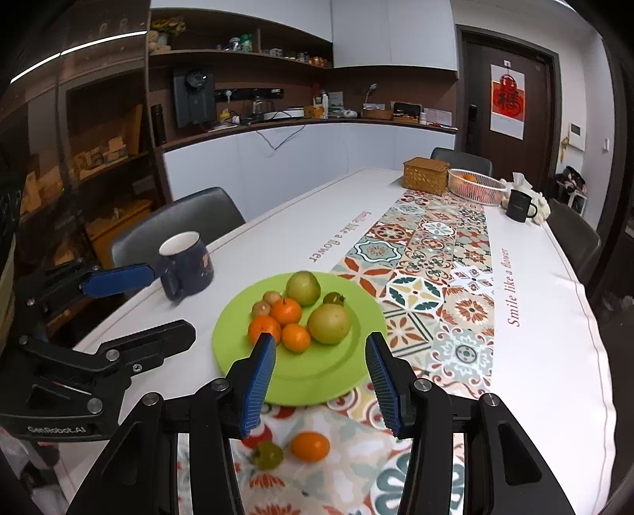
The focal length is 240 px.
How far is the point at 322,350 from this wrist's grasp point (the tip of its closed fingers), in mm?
166

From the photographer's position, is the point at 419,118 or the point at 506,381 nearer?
the point at 506,381

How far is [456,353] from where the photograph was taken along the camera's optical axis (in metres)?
0.27

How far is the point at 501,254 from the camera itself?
458 millimetres

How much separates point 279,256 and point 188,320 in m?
0.21

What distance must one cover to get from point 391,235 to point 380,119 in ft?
5.55

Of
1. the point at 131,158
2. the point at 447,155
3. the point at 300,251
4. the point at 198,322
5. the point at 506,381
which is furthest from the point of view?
the point at 447,155

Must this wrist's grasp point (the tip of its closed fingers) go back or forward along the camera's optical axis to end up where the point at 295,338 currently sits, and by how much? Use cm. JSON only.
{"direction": "forward", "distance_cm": 14.2}

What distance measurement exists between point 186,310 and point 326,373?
251 mm

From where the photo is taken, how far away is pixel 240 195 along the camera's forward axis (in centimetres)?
114.4

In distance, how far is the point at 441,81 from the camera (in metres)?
1.37

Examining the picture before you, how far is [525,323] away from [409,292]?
0.713 feet

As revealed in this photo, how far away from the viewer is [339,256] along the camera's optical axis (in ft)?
1.52

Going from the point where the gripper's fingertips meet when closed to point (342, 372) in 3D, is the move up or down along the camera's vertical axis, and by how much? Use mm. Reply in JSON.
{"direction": "down", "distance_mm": 72}

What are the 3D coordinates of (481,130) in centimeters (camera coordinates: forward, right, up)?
(156.3, 144.1, 127.5)

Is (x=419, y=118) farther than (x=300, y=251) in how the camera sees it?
Yes

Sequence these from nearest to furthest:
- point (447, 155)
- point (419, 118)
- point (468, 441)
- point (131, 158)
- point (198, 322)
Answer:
1. point (468, 441)
2. point (198, 322)
3. point (131, 158)
4. point (447, 155)
5. point (419, 118)

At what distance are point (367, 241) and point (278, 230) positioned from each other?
0.689ft

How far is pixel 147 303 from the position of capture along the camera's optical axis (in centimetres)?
36.6

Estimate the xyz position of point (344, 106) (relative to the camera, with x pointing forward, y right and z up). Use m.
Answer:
(1.938, 0.232, 1.593)

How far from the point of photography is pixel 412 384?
79 millimetres

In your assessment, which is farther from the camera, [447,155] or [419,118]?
[419,118]

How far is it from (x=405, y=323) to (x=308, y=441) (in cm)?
20.7

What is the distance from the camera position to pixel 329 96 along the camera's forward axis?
194.7 centimetres

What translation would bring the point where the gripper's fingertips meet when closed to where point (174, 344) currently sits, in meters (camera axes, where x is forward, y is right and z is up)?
(-0.026, -0.075, 0.001)

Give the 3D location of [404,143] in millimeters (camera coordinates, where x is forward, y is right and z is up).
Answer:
(1656, 661, 1020)

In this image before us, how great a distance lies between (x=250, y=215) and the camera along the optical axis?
49.07 inches
